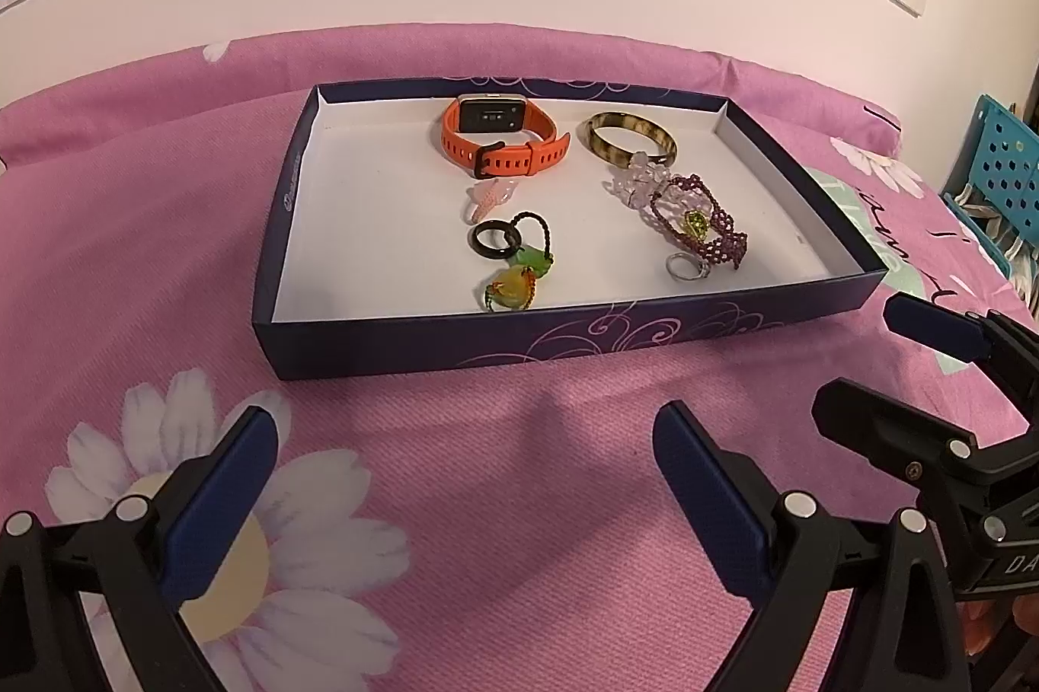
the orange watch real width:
7 cm
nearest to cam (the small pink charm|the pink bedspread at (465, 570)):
the pink bedspread
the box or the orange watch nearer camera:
the box
